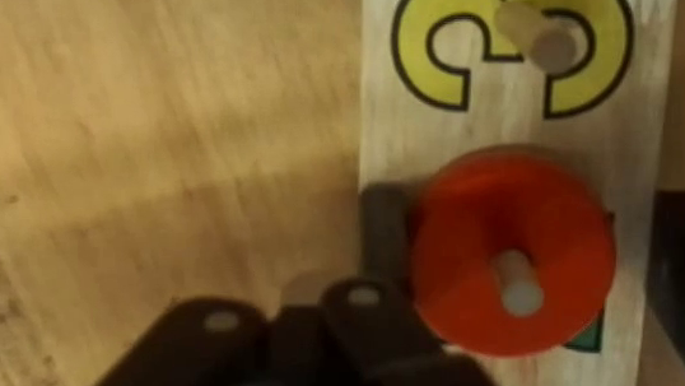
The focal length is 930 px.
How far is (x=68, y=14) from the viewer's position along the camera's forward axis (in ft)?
0.557

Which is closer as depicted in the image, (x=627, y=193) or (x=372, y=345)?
(x=372, y=345)

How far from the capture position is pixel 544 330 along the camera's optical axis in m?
0.166

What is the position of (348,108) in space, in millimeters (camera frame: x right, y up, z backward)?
(1, 16, -175)

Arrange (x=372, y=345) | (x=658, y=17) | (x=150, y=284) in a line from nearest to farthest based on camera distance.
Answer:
(x=372, y=345) < (x=658, y=17) < (x=150, y=284)

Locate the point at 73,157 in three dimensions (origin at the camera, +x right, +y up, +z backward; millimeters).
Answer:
(-51, 7, -179)

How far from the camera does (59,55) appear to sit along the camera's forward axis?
0.566ft

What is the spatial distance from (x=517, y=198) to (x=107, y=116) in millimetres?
77

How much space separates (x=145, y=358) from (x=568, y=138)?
93mm

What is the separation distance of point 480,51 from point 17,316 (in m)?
0.106

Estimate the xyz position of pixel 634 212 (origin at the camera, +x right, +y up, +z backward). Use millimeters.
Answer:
(55, -3, -175)

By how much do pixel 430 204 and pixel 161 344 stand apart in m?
0.063

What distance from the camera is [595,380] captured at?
186 mm

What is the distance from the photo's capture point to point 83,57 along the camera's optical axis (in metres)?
0.173

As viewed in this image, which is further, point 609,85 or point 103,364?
point 103,364

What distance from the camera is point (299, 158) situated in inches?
7.01

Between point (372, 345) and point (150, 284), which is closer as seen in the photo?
point (372, 345)

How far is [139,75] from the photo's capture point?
0.173 m

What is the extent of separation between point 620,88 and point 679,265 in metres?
0.034

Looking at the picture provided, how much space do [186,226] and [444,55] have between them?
0.060m

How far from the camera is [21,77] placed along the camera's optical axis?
0.174m

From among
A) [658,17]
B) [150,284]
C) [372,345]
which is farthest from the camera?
[150,284]

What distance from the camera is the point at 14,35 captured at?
171mm
